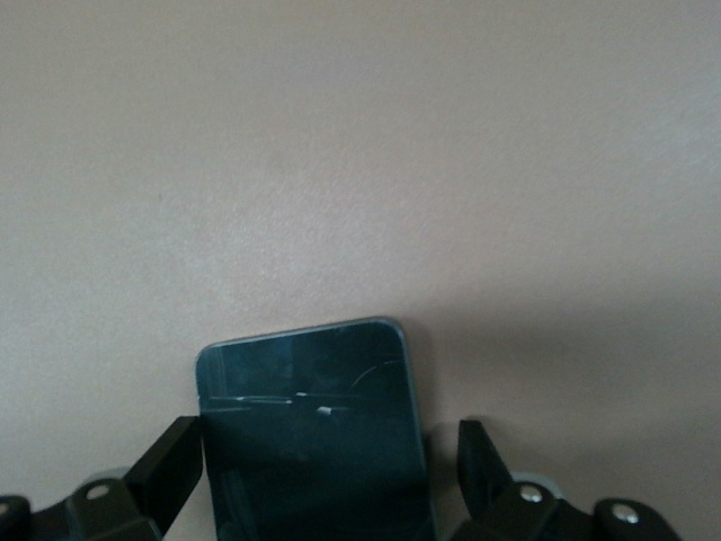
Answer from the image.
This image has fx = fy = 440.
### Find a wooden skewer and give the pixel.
I can't spot any wooden skewer.

### Along the viewing direction, how far away is the phone near (314, 446)?
0.140 m

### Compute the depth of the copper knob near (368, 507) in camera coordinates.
I can't spot any copper knob.

